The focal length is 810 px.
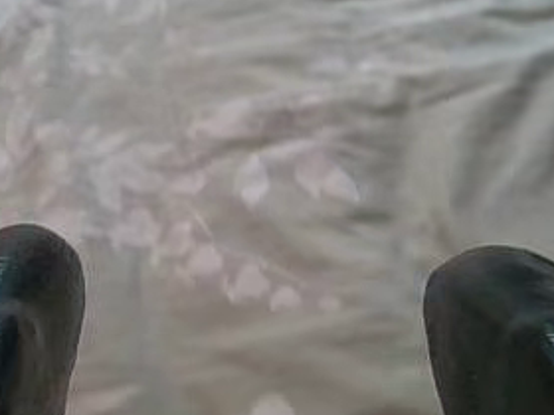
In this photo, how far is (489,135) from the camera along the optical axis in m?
0.485

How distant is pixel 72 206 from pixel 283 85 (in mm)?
160

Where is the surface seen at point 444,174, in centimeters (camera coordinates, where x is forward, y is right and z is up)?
(47.0, 9.4, 1.8)

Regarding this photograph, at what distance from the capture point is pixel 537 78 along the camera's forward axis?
50.8 centimetres

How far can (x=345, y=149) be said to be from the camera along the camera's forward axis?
0.489 m

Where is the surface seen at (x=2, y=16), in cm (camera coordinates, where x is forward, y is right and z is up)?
(59.5, -21.1, 14.6)

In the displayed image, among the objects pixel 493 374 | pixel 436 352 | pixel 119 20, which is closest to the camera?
pixel 493 374

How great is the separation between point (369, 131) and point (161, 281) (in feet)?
0.523

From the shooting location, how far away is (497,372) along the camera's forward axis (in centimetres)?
8.4

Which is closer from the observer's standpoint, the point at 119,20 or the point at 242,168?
the point at 242,168

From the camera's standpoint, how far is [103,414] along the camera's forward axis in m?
0.391

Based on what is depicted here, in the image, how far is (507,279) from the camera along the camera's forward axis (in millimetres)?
91

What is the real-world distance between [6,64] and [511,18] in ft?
1.147

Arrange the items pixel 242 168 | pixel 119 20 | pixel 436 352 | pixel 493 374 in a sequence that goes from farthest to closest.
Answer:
pixel 119 20, pixel 242 168, pixel 436 352, pixel 493 374

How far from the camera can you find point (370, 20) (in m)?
0.559

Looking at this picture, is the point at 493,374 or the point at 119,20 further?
the point at 119,20

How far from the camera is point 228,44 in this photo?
1.829 feet

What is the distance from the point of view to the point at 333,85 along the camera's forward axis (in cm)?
52.3

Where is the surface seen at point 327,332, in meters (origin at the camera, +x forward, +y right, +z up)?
(0.412, 0.025, -0.065)

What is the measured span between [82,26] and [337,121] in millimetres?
214

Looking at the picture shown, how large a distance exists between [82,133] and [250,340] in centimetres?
19.3

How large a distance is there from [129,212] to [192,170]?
48 millimetres

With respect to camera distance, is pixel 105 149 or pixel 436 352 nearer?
pixel 436 352
